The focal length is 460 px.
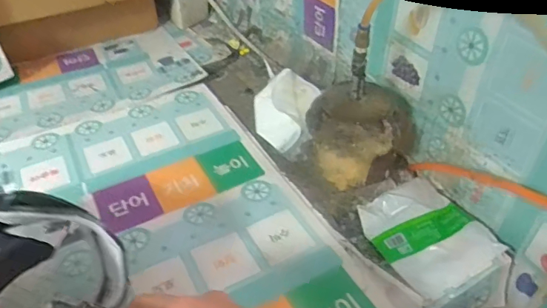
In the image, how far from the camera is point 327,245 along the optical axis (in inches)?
20.63

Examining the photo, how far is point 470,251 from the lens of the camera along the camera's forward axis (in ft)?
1.68

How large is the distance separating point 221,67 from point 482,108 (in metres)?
0.50

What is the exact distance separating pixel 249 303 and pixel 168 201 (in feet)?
0.62

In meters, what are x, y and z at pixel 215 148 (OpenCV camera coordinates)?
(-0.085, -0.008, 0.670)

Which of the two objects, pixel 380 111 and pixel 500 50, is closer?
pixel 500 50

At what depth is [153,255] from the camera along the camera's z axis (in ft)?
1.72

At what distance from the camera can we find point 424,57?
1.793 feet

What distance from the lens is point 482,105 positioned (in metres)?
0.50

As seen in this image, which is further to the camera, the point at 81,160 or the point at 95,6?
the point at 95,6

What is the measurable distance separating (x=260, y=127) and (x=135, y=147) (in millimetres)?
188

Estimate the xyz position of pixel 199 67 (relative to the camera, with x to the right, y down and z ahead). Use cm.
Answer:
(-13.7, -16.0, 83.7)

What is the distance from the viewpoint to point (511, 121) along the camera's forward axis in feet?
1.54

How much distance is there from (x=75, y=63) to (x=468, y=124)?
0.74 m

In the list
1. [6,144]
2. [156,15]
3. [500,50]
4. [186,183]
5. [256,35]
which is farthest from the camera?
[156,15]

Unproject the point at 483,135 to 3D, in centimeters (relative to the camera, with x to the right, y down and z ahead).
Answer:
(23.4, -2.0, 51.0)

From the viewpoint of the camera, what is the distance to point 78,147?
685 mm

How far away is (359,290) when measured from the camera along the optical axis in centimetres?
47.6

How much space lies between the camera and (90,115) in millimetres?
755

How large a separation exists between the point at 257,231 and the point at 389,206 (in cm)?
16.3

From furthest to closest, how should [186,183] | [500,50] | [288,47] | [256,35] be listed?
[256,35] → [288,47] → [186,183] → [500,50]

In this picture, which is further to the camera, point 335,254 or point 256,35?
point 256,35

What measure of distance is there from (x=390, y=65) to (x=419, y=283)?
284 mm
